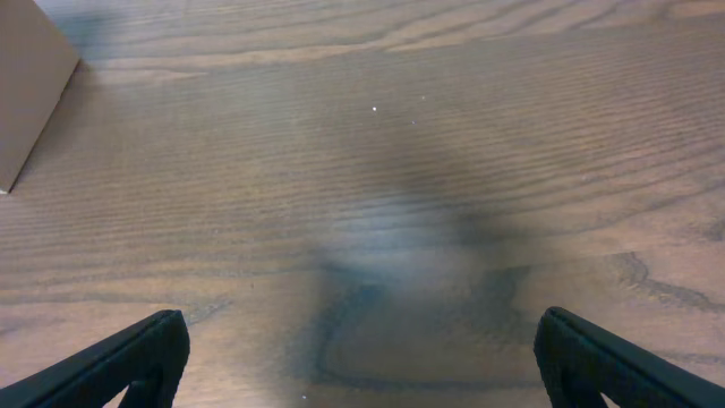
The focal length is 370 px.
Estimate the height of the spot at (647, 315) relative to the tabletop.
Approximately 0.0 inches.
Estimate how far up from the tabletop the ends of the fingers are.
Approximately 3.5 inches.
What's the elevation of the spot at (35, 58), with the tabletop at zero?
Approximately 1.2 inches.
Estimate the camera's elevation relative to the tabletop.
Approximately 7.4 inches.
